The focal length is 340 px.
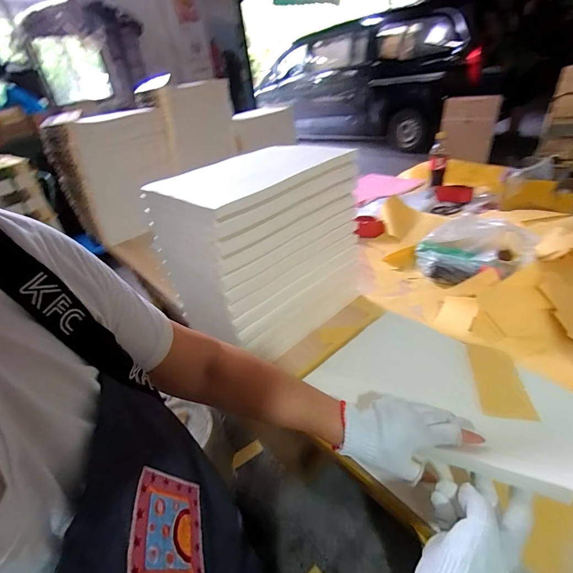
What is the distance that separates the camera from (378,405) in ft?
1.448

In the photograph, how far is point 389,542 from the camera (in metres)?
1.091

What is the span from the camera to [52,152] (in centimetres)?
128.0

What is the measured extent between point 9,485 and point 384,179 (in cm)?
176.6

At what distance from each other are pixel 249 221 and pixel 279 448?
3.783ft

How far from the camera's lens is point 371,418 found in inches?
16.98

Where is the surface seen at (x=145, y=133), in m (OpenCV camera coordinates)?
(-0.612, -0.664, 1.477)

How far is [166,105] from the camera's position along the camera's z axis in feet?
5.253

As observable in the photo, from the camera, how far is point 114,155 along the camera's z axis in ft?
4.268

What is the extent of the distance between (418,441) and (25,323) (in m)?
0.408

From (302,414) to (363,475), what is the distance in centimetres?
20.9

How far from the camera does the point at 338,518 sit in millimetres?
1194

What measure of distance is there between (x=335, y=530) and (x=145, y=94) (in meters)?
1.973

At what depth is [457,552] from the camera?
0.295m

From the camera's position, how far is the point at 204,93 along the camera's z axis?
1.791 metres

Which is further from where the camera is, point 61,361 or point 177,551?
point 177,551

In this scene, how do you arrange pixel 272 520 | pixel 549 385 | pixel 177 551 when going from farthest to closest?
pixel 272 520 > pixel 549 385 > pixel 177 551

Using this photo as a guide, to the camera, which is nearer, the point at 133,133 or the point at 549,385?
the point at 549,385

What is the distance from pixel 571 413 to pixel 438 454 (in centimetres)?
21.9

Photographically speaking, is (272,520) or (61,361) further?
(272,520)

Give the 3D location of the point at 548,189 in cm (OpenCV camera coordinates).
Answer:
(76.9, -28.5, 100.1)

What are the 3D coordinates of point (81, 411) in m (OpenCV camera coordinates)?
(-0.143, 0.087, 0.238)

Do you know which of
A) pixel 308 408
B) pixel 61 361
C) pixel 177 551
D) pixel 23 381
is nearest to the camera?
pixel 23 381
